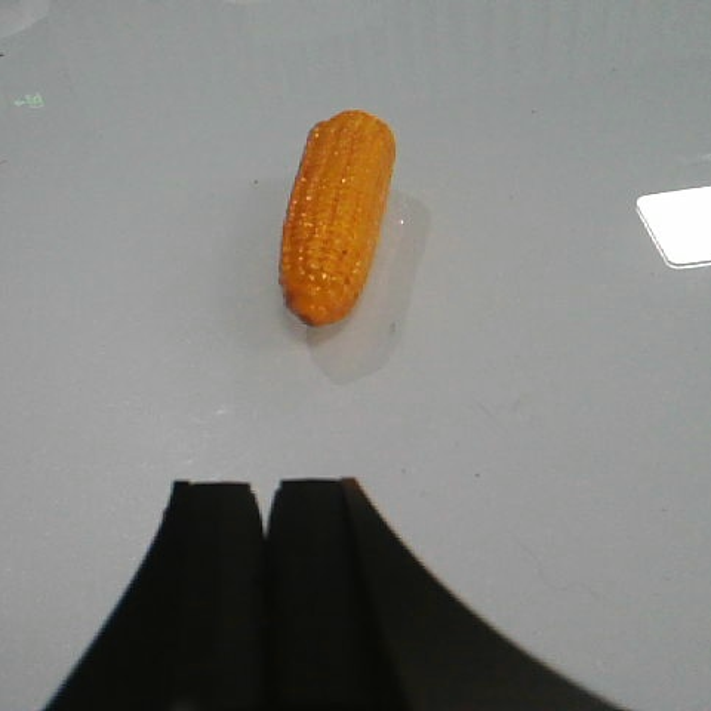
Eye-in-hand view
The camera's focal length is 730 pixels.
Query: Can you tell whether the corn is broader than 0.71 inches? Reply YES or NO.
Result: YES
Query: What distance is the corn from the camera at (inches)? No need to be exact. Leave out the unit.
Result: 12
